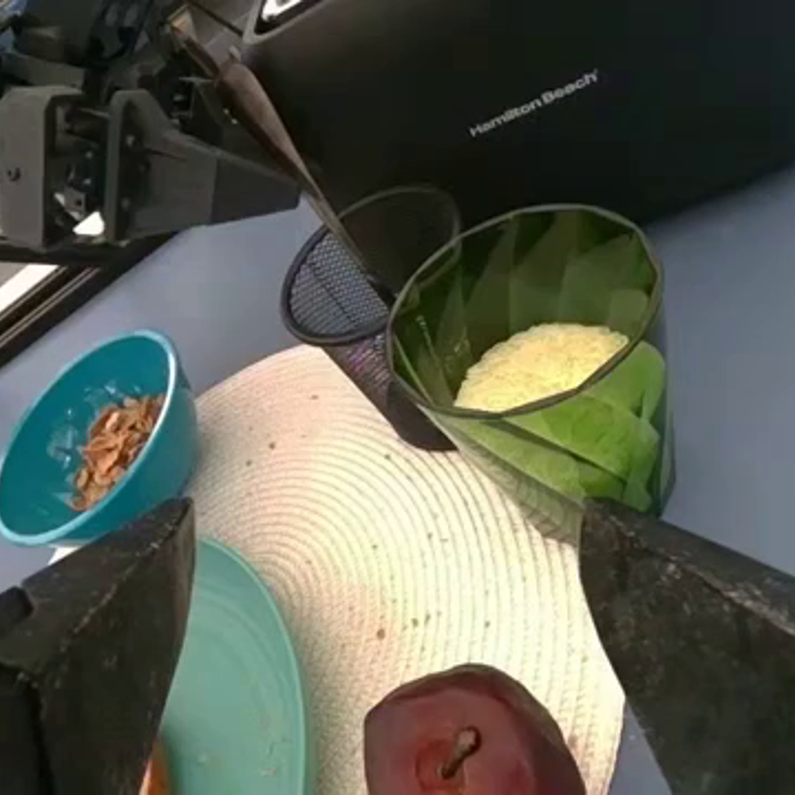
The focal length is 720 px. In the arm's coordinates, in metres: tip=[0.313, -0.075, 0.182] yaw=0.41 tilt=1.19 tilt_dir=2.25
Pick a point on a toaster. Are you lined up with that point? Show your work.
Toaster: pixel (575, 100)
Where the gripper would land if lowered vertically: below the image
Error right in the image ≈ 0.061 m
Error up in the image ≈ 0.240 m
Image right, in the arm's axes = (cos(yaw), sin(yaw)) = (cos(0.41), sin(0.41)) = (0.917, 0.399)
Image up, in the arm's axes = (-sin(yaw), cos(yaw)) = (-0.399, 0.917)
Move = error right × image right + error up × image up = 0.061 × (0.917, 0.399) + 0.240 × (-0.399, 0.917) = (-0.040, 0.244) m
Goal = tip + move = (0.313, -0.075) + (-0.040, 0.244) = (0.273, 0.169) m
Length of the move = √((-0.040)² + 0.244²) = 0.247 m
Lined up (within 0.02 m)? 0.247 ≥ 0.02, so no
